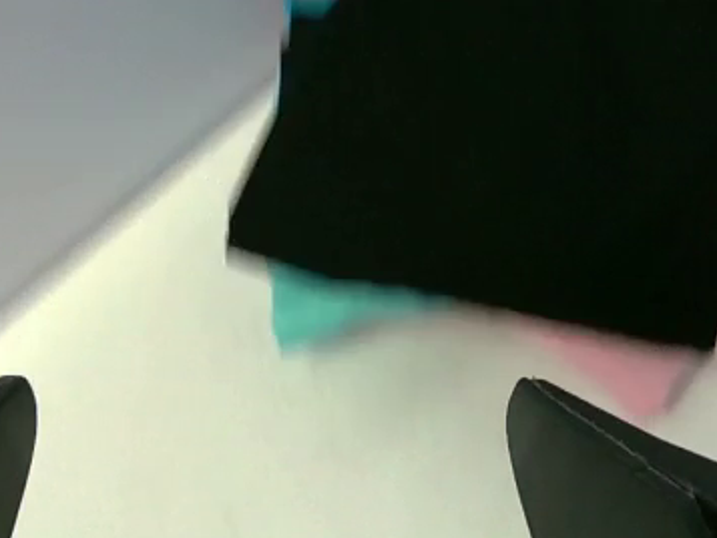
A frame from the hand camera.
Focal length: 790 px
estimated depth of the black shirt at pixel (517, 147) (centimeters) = 43
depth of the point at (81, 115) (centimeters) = 58
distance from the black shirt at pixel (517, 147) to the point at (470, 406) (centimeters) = 16
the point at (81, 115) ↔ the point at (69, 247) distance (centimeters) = 13
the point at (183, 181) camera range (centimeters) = 66
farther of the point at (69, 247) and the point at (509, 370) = point at (69, 247)
